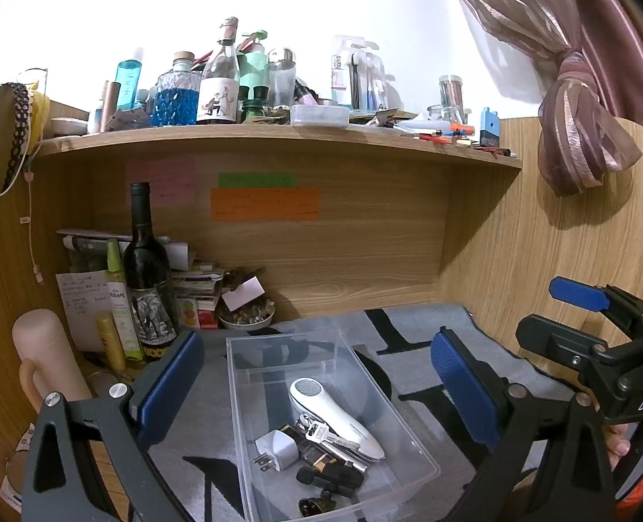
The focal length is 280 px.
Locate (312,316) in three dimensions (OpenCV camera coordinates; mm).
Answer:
(-20, 121, 597)

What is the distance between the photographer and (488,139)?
0.405m

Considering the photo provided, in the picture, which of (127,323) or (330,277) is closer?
(127,323)

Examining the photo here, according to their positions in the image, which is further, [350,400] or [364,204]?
[364,204]

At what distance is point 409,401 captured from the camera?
34.1 centimetres

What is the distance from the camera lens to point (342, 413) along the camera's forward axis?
28.9 cm

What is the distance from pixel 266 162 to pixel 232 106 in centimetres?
19.5

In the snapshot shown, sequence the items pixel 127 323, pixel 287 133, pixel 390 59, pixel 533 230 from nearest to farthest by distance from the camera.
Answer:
pixel 287 133
pixel 127 323
pixel 533 230
pixel 390 59

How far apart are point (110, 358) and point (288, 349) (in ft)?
0.990

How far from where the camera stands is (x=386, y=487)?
0.211m

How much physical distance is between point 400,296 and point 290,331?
11.57 inches

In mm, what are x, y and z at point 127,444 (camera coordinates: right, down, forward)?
(-48, 46, 44)

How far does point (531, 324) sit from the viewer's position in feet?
0.352

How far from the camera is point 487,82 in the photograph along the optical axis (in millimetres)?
448

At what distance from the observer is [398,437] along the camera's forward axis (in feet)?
0.751

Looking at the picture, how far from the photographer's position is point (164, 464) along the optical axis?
8.06 inches

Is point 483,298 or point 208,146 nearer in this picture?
point 208,146

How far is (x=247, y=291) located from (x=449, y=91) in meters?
0.574

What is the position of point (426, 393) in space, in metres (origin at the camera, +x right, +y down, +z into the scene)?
(0.156, 0.197, 0.353)

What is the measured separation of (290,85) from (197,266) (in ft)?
1.117

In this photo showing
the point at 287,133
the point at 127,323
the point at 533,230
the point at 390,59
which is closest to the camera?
the point at 287,133

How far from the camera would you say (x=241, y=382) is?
0.354 metres

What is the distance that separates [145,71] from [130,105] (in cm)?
16.6
